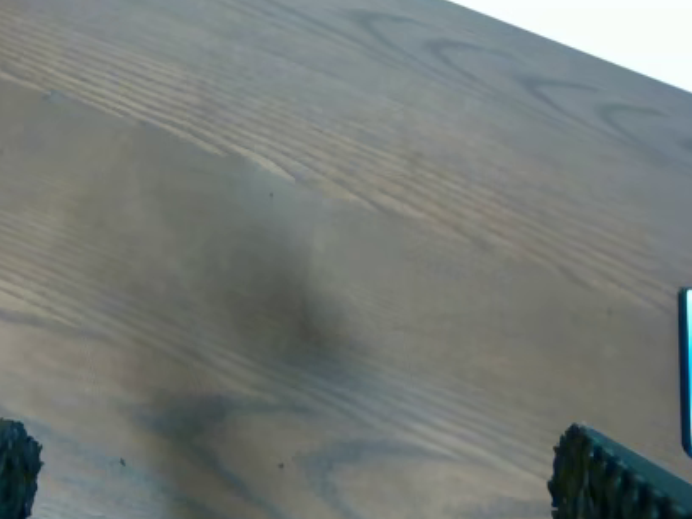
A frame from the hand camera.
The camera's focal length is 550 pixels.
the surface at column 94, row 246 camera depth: 38 cm
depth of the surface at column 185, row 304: 38 cm
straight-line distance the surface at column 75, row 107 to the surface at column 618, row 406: 49 cm
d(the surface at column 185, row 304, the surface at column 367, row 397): 14 cm
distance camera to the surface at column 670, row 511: 7 cm
